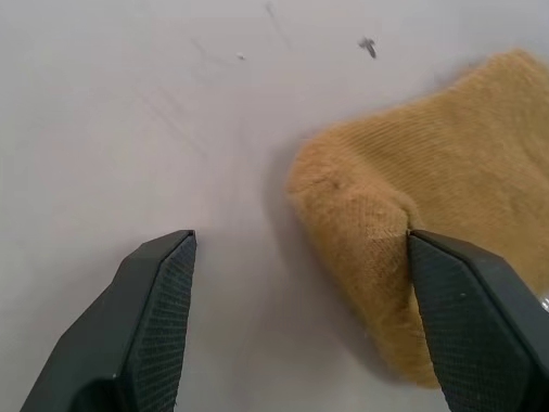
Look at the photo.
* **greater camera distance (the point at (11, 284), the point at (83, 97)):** point at (83, 97)
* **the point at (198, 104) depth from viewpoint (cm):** 12
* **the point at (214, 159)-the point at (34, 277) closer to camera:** point at (34, 277)
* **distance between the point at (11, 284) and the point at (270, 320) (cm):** 6
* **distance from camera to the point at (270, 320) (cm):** 10
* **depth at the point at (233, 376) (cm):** 9
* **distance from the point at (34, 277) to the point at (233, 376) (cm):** 5
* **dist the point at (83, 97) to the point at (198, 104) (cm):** 3
